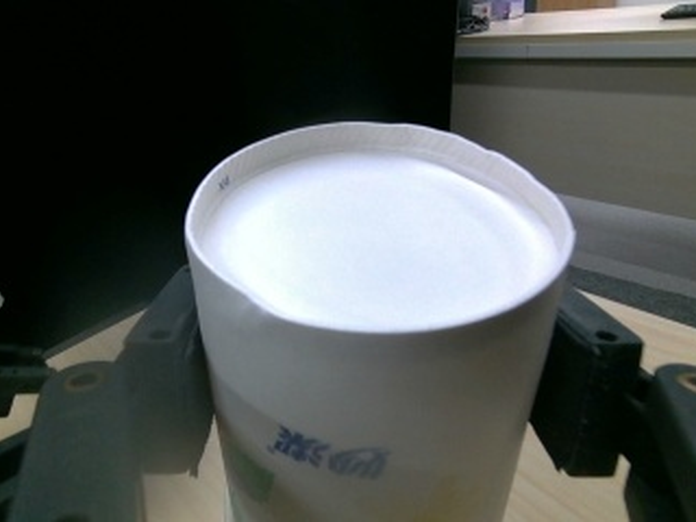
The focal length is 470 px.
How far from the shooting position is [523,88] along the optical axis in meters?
1.611

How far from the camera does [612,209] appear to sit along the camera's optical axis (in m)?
1.594

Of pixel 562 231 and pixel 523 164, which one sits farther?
pixel 523 164

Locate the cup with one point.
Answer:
[379,327]

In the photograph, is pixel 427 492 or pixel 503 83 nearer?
pixel 427 492

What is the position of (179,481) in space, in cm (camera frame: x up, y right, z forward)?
(-17.0, -13.0, 35.4)

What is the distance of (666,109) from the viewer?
1364 millimetres

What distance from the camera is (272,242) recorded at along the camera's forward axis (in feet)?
0.238

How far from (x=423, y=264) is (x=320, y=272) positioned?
0.015 metres

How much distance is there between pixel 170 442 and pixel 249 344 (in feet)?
0.092

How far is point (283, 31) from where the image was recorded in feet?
2.722

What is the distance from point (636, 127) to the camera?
1433 mm

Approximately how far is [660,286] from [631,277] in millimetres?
83

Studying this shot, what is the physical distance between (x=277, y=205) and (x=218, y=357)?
2.7 cm

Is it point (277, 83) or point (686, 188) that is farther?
point (686, 188)

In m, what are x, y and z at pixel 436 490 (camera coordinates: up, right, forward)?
(-0.033, 0.012, 0.068)

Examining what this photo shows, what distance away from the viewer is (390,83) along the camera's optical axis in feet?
3.722

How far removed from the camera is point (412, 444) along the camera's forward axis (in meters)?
0.062
